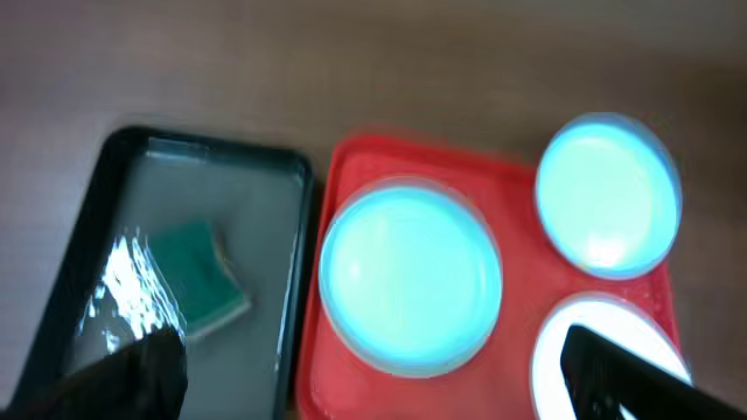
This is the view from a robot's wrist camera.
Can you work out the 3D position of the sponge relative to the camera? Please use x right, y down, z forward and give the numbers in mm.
[-167, 34, 333]
